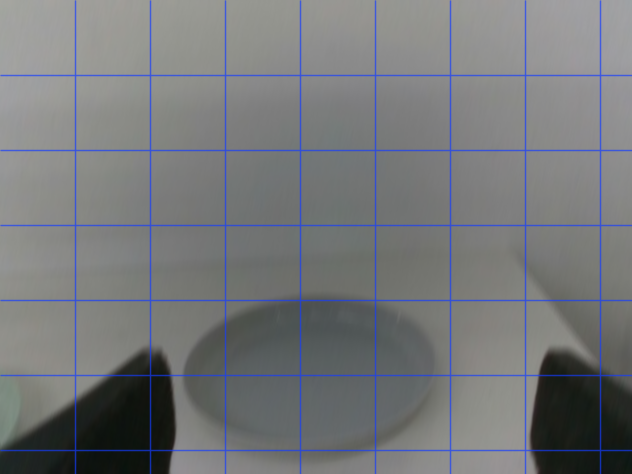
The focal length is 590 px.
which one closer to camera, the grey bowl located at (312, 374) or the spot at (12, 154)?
the grey bowl located at (312, 374)
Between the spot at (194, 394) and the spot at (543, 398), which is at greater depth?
the spot at (194, 394)
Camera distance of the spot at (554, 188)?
about 64.3 cm
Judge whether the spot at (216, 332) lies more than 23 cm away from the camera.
yes
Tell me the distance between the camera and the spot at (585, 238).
about 66.6 cm
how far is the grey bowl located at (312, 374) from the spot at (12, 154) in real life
about 40.1 cm
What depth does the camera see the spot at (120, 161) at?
about 62.7 cm
